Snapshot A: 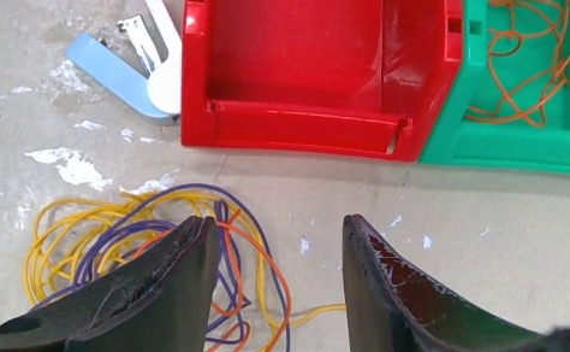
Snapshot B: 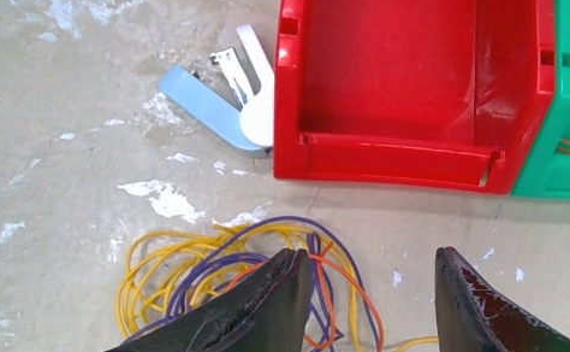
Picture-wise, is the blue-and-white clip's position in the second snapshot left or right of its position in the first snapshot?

right

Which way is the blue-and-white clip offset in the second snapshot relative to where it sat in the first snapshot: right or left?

right

